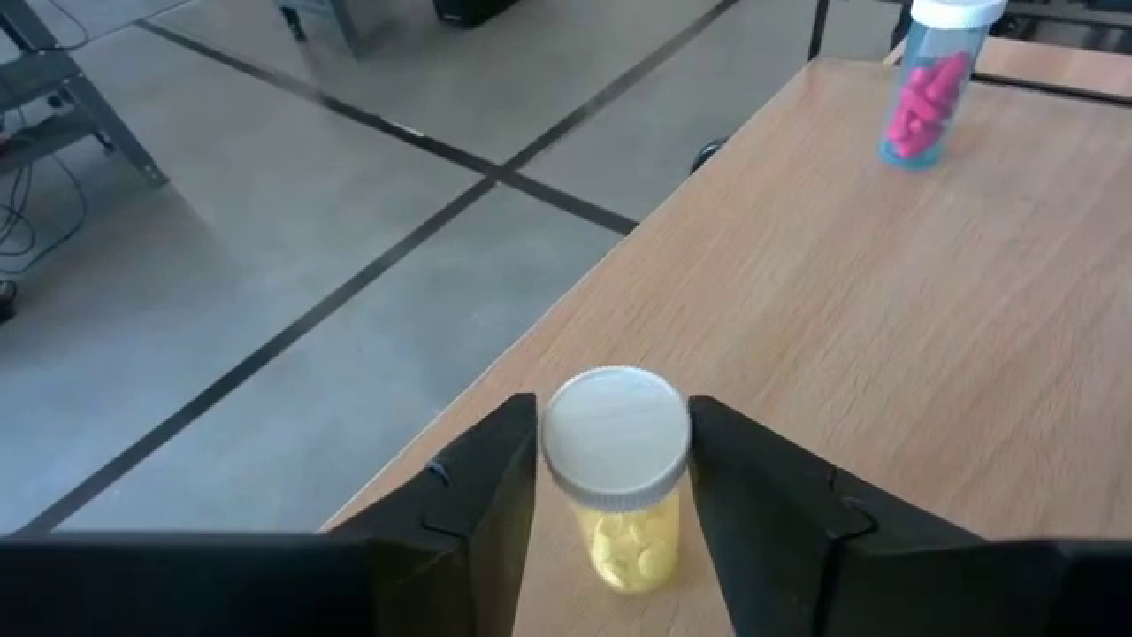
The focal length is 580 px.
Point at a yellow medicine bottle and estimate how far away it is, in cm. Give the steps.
Location: (614, 432)
Endpoints: (554, 479), (680, 479)
Size in pixels = 680 − 554 = 126 px
True size ≈ 2.1 cm
Distance from the camera = focal length × true size ÷ size in pixels = 580 × 2.1 ÷ 126 = 9.7 cm
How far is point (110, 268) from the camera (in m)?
2.00
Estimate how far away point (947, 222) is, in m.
0.20
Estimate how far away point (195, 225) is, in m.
2.10
